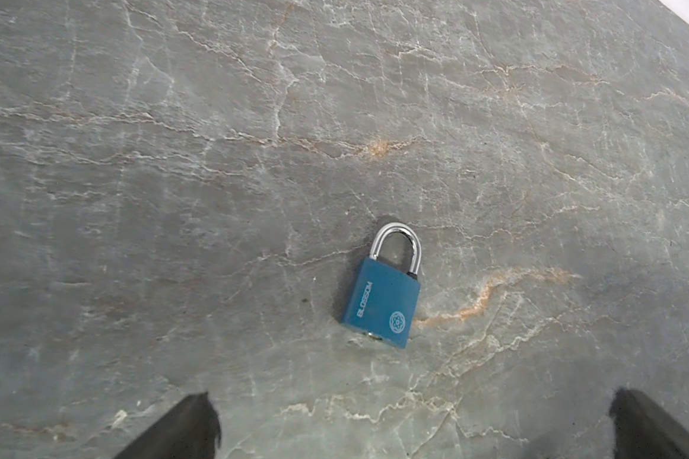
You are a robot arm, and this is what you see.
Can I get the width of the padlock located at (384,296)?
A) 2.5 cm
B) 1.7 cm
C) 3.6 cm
C)
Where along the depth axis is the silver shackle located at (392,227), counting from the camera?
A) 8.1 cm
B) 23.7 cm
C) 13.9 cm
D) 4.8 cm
B)
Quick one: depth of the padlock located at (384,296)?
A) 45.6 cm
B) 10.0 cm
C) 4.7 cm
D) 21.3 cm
D)
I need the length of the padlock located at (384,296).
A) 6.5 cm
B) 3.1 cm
A)
